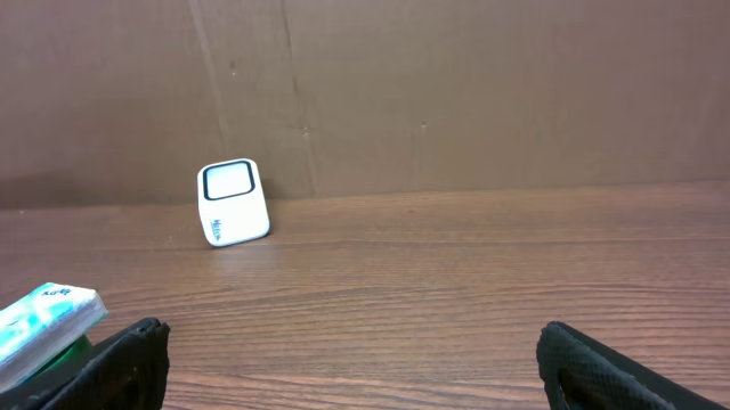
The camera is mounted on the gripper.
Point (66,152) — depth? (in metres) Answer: 0.696 m.
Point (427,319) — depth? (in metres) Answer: 0.357 m.
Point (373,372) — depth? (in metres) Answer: 0.308 m.
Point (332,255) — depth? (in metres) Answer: 0.477 m.
